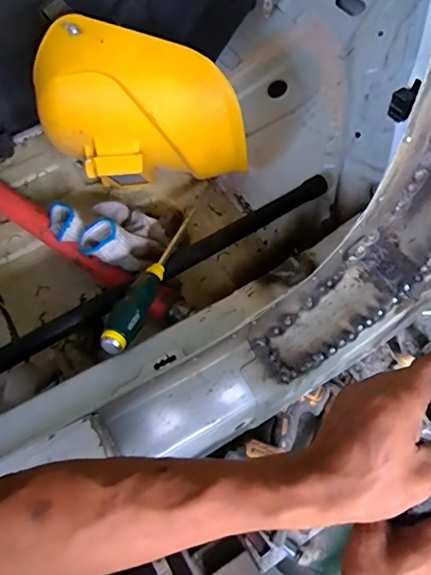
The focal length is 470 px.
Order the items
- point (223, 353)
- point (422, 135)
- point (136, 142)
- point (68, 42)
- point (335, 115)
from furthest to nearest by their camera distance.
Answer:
point (335, 115)
point (136, 142)
point (68, 42)
point (223, 353)
point (422, 135)

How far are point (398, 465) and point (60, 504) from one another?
0.22 meters

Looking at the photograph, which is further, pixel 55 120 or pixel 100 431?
pixel 55 120

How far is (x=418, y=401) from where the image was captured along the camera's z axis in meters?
0.29

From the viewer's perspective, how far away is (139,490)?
318 millimetres

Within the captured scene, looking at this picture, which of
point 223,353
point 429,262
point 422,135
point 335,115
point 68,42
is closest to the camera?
point 422,135

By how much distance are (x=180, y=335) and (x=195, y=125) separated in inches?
10.86

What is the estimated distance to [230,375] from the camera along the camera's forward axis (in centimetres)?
48.6

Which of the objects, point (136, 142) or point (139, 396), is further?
point (136, 142)

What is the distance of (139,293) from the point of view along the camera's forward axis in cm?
52.5

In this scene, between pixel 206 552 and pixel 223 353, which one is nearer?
pixel 223 353

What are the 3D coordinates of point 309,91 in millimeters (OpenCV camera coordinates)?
(150, -313, 754)

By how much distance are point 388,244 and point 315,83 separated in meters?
0.41

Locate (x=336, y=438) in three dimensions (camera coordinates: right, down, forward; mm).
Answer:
(80, 99, 305)

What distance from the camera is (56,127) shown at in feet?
2.02

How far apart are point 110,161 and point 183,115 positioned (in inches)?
4.51

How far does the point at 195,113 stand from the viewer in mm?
593

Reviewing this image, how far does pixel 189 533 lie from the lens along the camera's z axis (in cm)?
31.4

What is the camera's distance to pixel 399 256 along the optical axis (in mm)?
452

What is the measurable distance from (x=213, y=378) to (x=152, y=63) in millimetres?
382

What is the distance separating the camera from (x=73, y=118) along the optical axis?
1.990ft

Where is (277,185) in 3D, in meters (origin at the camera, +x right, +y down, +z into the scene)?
(0.095, -0.157, 0.724)

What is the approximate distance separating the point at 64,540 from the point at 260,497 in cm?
13.2
